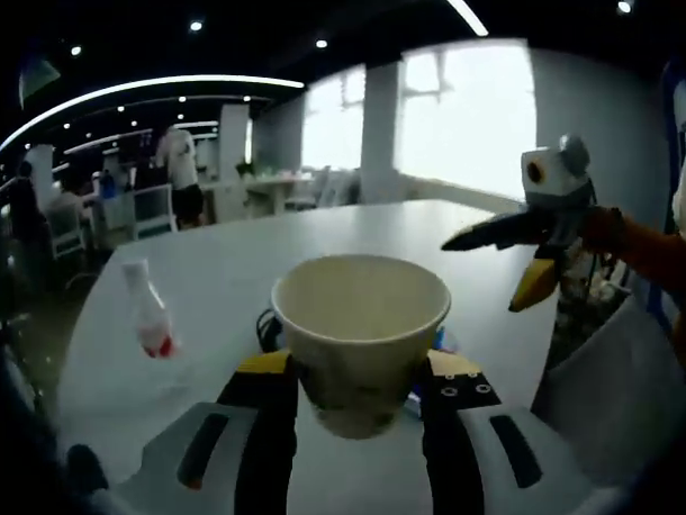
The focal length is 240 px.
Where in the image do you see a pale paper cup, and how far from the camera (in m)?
[362, 332], 0.131 m

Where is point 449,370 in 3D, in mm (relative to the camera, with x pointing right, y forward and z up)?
(44, 86, -48)

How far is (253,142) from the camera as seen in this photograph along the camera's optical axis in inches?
227.42

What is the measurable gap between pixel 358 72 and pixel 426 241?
354.3 centimetres

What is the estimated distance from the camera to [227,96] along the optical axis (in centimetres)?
390.1

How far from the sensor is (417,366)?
89 mm

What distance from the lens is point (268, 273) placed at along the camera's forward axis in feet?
1.83

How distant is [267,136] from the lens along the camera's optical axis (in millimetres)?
5424

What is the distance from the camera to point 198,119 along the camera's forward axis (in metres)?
4.83

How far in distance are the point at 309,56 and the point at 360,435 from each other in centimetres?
464.1

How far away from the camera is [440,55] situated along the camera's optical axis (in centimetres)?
188.6

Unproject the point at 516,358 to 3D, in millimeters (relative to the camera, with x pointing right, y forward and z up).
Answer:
(282, 289, -169)

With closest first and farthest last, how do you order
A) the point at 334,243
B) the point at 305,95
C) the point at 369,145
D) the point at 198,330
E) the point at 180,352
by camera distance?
the point at 180,352 < the point at 198,330 < the point at 334,243 < the point at 369,145 < the point at 305,95

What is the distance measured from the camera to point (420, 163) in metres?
2.58

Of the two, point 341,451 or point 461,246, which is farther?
point 461,246

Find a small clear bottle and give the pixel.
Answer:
(150, 313)

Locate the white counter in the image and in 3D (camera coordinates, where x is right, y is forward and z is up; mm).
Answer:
[235, 280], at (-252, 518, -54)

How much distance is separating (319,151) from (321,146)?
0.291 ft

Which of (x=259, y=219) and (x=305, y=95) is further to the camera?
(x=305, y=95)

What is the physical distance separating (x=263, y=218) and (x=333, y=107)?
343.7 cm
